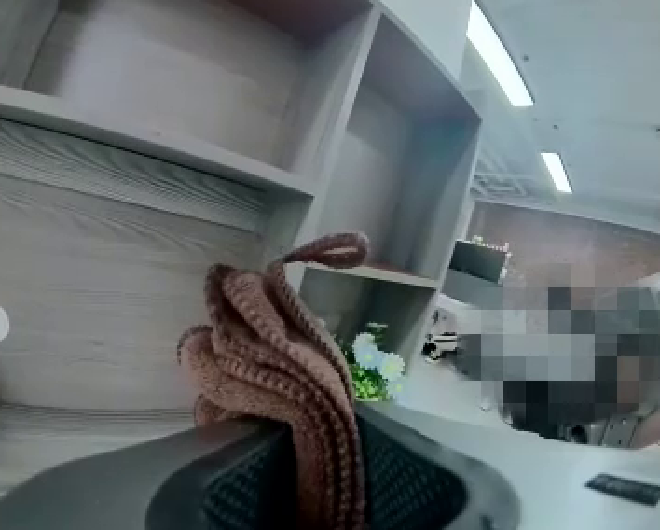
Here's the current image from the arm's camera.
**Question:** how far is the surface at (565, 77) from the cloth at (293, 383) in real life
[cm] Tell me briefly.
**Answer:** Around 321.2 cm.

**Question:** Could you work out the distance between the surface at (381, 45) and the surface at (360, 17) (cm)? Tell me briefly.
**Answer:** approx 6.1 cm

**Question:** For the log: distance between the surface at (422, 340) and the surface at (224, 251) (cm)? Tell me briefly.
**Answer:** Looks like 32.9 cm.

